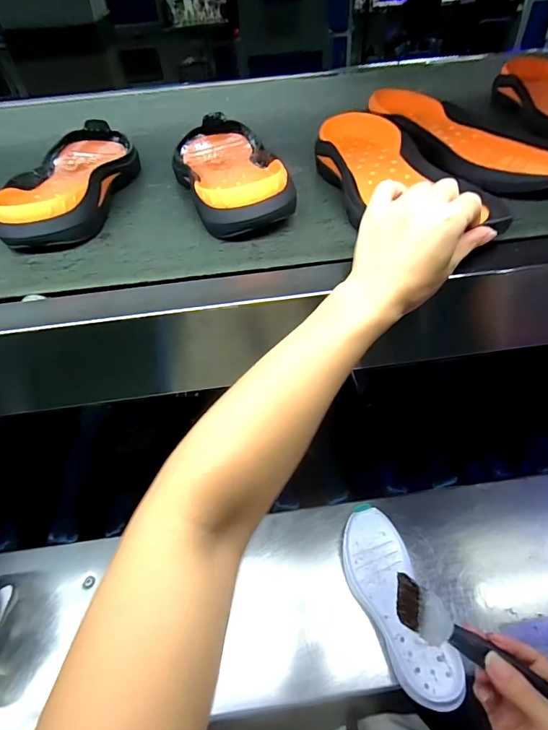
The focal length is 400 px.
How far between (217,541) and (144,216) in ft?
1.243

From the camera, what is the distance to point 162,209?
473 millimetres

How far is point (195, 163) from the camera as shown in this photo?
50.6 centimetres

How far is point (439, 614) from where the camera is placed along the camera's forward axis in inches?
12.43

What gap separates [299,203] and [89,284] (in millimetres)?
243

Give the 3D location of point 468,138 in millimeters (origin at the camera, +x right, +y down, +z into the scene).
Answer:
(239, -276, 502)

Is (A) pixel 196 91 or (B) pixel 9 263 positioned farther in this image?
(A) pixel 196 91

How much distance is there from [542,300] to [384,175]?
49.6 centimetres

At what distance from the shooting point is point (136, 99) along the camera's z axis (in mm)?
794

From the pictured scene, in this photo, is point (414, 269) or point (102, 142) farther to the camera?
point (102, 142)

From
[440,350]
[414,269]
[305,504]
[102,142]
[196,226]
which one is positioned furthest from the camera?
[440,350]

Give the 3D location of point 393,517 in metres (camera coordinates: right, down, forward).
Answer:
(0.184, 0.234, 0.605)

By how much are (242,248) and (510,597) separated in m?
0.561

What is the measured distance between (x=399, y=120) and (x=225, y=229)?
0.874 ft

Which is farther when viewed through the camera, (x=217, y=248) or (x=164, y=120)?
(x=164, y=120)

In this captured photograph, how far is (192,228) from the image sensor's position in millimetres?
434

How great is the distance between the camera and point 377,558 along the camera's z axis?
55.4 centimetres

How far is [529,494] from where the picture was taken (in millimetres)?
622

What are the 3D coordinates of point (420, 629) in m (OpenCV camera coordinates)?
(0.118, 0.214, 0.315)

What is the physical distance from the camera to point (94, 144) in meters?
0.584

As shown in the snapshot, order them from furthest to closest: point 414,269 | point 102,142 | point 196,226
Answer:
point 102,142 > point 196,226 > point 414,269

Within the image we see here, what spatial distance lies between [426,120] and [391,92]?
58 millimetres

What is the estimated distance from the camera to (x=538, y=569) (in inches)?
21.53
